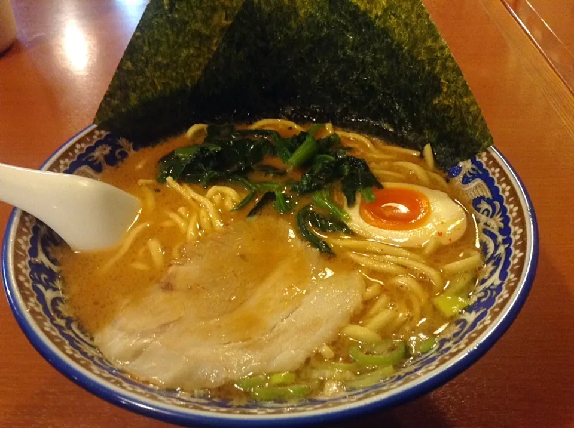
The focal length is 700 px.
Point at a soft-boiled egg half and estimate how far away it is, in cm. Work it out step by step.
Location: (408, 216)
Opposite edges: (345, 209), (466, 218)
Apparent size = sqrt((466 - 345)**2 + (218 - 209)**2) = 121 px
Physical size ~ 5.2 cm
Depth = focal length * physical size / apparent size = 700 * 5.2 / 121 = 30.1 cm
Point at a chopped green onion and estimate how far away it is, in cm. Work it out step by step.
Location: (381, 357)
Opposite edges: (351, 357), (406, 353)
Apparent size = sqrt((406 - 351)**2 + (357 - 353)**2) = 55 px
Physical size ~ 2.0 cm
Depth = focal length * physical size / apparent size = 700 * 2.0 / 55 = 25.5 cm
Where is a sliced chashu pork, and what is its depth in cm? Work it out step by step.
Location: (233, 310)
Opposite edges: (104, 353), (357, 274)
Apparent size = sqrt((357 - 104)**2 + (353 - 274)**2) = 265 px
Physical size ~ 10.2 cm
Depth = focal length * physical size / apparent size = 700 * 10.2 / 265 = 26.9 cm
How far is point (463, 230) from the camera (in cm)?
29.5
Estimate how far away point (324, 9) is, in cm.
33.3
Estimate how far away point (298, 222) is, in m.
0.307
